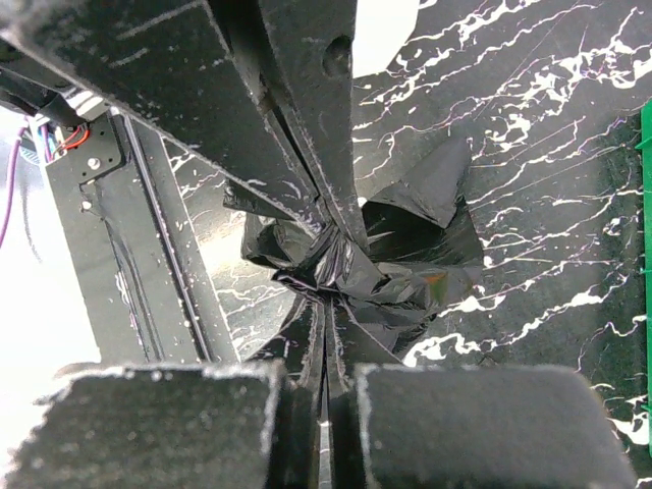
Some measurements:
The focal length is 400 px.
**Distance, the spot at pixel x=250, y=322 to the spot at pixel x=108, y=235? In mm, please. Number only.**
214

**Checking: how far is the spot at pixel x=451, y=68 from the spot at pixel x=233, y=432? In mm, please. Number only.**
490

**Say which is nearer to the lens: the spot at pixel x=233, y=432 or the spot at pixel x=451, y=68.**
spot at pixel x=233, y=432

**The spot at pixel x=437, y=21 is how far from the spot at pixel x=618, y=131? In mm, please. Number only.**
229

